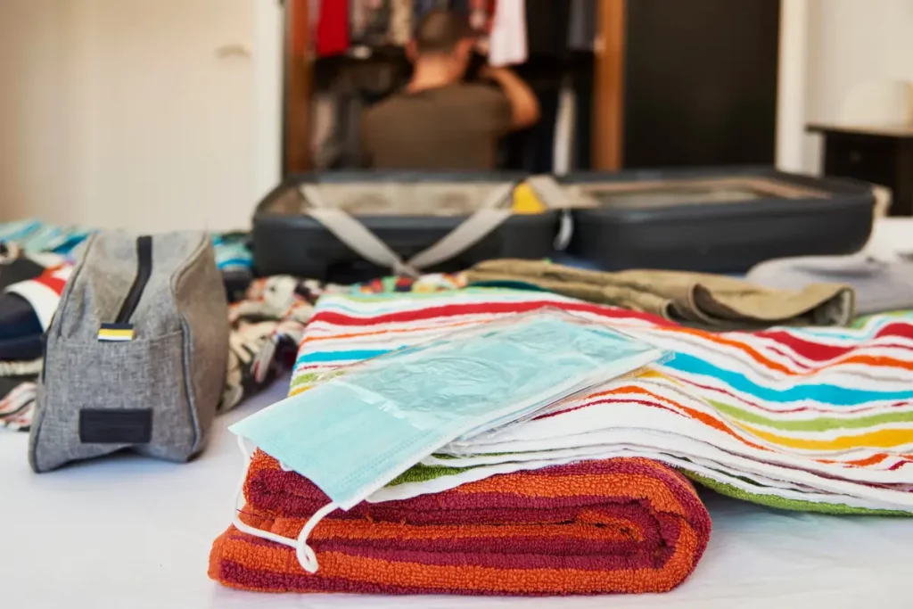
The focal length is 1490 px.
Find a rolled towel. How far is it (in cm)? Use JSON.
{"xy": [476, 535], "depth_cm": 63.4}
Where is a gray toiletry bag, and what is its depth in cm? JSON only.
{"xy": [134, 352], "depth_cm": 74.0}
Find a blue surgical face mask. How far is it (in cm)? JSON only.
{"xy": [434, 402], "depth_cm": 66.4}
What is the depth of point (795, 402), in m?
0.755
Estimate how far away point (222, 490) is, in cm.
72.3
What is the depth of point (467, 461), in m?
0.639
